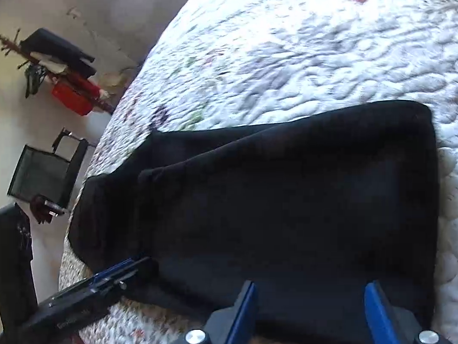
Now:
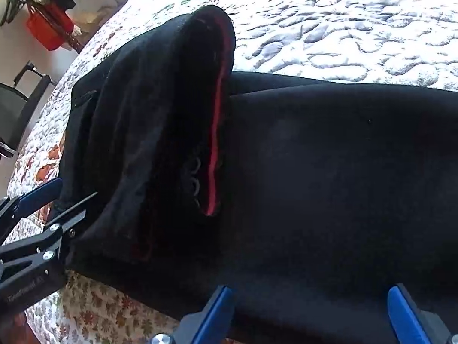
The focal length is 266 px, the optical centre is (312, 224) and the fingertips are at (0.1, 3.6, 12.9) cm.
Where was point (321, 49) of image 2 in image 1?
[285, 92]
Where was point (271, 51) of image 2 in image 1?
[251, 103]
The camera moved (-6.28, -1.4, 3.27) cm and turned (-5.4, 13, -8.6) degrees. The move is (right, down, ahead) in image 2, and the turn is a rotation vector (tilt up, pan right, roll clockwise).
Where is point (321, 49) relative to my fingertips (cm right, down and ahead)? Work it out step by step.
Same point in image 1: (285, 92)
Lens distortion: noticeable, but triangulation still works here
With the camera's turn undone = (285, 92) rotated by (5.4, -13, 8.6) degrees = (243, 45)
Shift in x = 243 − 321 = -78 px
Pixels from centre = 243 − 312 = -69 px
Depth = (focal length × move right − pixels from centre × move ahead) / shift = (266 × (-6.28) − (-69) × 3.27) / (-78) = (-1670.48 − (-225.63)) / (-78) = -1444.85 / (-78) = 18.5 cm
Right of the camera ≈ 0.8 cm
Down from the camera ≈ -14.5 cm
Offset = (right, down, depth) − fingertips = (0.8, -14.5, 18.5) − (0.1, 3.6, 12.9) = (0.7, -18.1, 5.6) cm
Would closing now pinch that exact spot? no
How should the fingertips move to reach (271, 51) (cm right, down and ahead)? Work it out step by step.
Same point in image 1: (251, 103)
Lens distortion: noticeable, but triangulation still works here
With the camera's turn undone = (251, 103) rotated by (5.4, -13, 8.6) degrees = (202, 46)
Shift in x = 202 − 271 = -69 px
Pixels from centre = 202 − 312 = -110 px
Depth = (focal length × move right − pixels from centre × move ahead) / shift = (266 × (-6.28) − (-110) × 3.27) / (-69) = (-1670.48 − (-359.7)) / (-69) = -1310.78 / (-69) = 19.0 cm
Right of the camera ≈ -3.4 cm
Down from the camera ≈ -14.8 cm
Offset = (right, down, depth) − fingertips = (-3.4, -14.8, 19.0) − (0.1, 3.6, 12.9) = (-3.5, -18.4, 6.1) cm
Would closing now pinch that exact spot? no
